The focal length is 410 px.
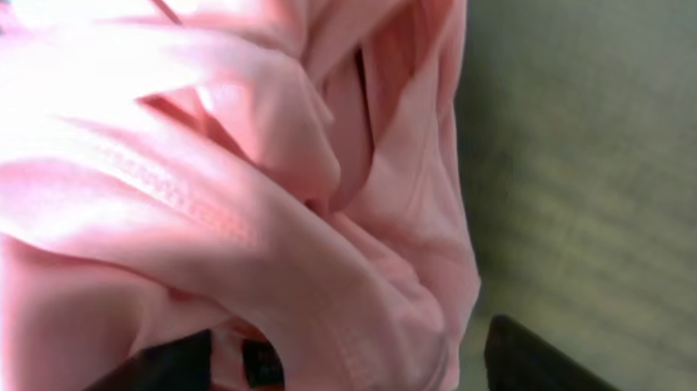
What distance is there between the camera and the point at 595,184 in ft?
0.489

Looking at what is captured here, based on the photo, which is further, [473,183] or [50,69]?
[473,183]

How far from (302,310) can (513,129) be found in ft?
0.330

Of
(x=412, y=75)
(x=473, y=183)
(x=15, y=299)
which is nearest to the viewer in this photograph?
(x=15, y=299)

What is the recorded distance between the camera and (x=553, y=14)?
0.153 meters

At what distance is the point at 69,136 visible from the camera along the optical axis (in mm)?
88

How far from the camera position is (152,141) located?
8.8cm

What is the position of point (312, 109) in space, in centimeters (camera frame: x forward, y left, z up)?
(9.7, 0.9, 2.1)

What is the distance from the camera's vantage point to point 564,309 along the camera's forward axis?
0.142 m

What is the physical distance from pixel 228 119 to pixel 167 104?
0.015 metres

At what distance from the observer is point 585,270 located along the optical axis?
0.145 meters

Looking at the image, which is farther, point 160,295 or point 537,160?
point 537,160

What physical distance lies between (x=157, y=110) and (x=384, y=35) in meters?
0.066

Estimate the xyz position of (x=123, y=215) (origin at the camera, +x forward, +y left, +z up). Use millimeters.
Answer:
(88, 49, -4)

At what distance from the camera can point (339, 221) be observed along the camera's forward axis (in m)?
0.105

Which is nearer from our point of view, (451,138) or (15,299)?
(15,299)

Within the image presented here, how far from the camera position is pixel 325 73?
110 millimetres

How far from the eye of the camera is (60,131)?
0.088 metres

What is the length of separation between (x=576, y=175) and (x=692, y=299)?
64 mm

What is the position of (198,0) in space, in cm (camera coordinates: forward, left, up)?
(9.9, 3.7, 4.8)

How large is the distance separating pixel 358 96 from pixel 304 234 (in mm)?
47

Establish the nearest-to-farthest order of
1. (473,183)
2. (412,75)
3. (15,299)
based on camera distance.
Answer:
(15,299) < (412,75) < (473,183)

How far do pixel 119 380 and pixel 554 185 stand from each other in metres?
0.142
